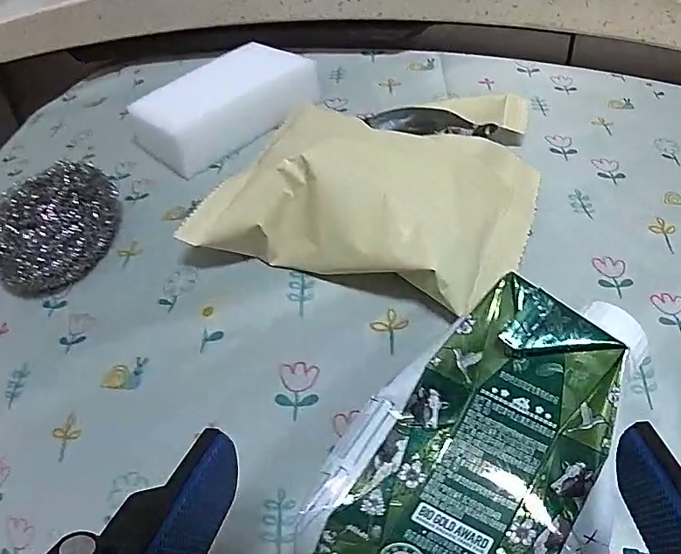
1. Find out if point column 389, row 326 is farther than 10 centimetres from the camera
Return a boolean.
True
2. Estimate the real-world distance between point column 539, row 19 and point column 361, row 280.
Straight line: 23 centimetres.
3. How far away does point column 386, row 102 sit from the point where this was shot?
The depth is 32 centimetres.
4. Is point column 518, row 473 set back farther from the camera than point column 180, row 396? Return a boolean.
False
5. Ranking point column 544, row 491 and point column 539, row 19 by distance from the camera, which comes out farther?
Point column 539, row 19 is the more distant one.
6. Give me the depth of point column 361, row 280.
Maybe 22 centimetres.
